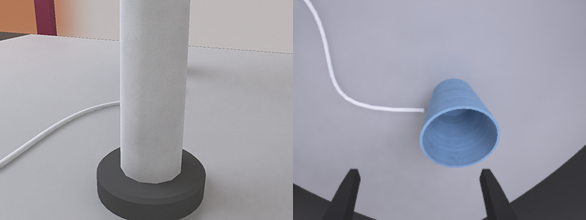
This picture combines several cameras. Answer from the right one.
What's the range from the camera to the cup @ column 457, row 127, in inches?
11.1
What's the depth to the spot at column 580, row 167, in inches?
63.3
Guess how far the spot at column 307, row 103 is from the lens. Measure in inches.
11.0
how far away is the spot at column 436, row 66 from the camera in this shot
Measure in inches.
10.2
Distance between the spot at column 312, row 75 and the cup @ column 457, row 127 please
Measure in inches.
8.8
Please identify which of the spot at column 312, row 75 and the spot at column 320, row 216 is nearest the camera.
spot at column 312, row 75
Measure the straight-line distance from the spot at column 320, row 216 to the spot at column 349, row 65. Measure in inches.
102.5
